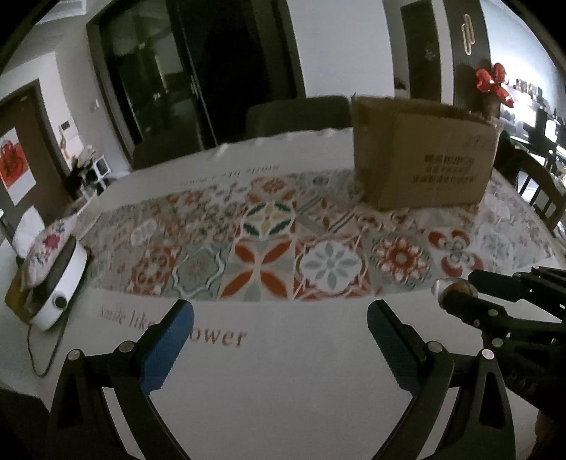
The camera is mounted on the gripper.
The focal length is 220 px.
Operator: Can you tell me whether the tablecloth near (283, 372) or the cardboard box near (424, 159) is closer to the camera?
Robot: The tablecloth
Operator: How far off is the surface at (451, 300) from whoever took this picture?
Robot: Approx. 4.5in
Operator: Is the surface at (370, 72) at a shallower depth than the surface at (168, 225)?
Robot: No
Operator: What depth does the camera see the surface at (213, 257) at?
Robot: Approx. 11.9in
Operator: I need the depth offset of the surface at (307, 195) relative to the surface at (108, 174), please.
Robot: Approx. -44.6in
